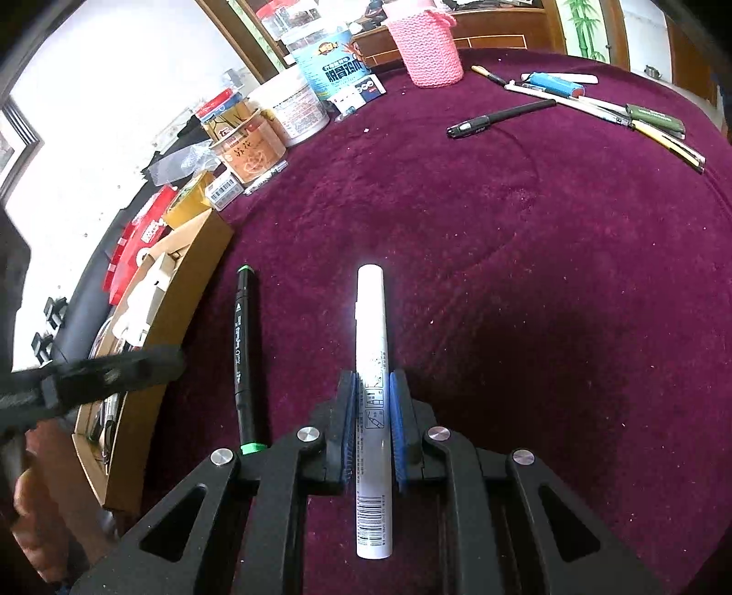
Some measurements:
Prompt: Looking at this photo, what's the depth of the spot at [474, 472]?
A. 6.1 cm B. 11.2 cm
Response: A

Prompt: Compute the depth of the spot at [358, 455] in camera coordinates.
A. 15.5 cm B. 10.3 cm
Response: B

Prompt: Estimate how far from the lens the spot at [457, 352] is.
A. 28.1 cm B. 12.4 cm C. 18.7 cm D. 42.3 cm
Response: B

